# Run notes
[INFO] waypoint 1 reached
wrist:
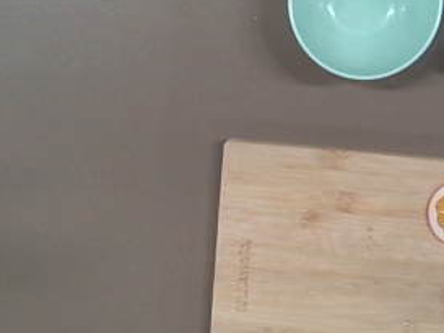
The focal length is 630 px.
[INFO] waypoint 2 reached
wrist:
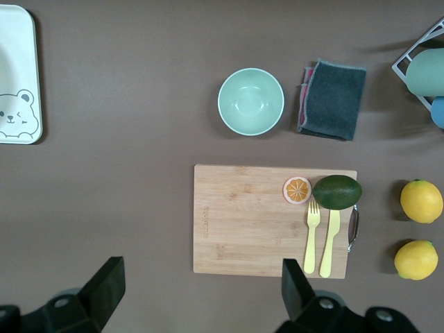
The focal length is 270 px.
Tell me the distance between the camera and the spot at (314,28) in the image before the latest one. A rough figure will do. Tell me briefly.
Estimated at 0.51 m.
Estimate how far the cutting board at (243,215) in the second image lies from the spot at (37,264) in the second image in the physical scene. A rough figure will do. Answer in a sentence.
The distance is about 0.48 m.
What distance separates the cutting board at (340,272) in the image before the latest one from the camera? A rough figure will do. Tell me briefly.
About 0.56 m.
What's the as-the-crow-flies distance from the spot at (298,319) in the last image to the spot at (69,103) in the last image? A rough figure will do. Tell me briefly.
Looks like 0.60 m.
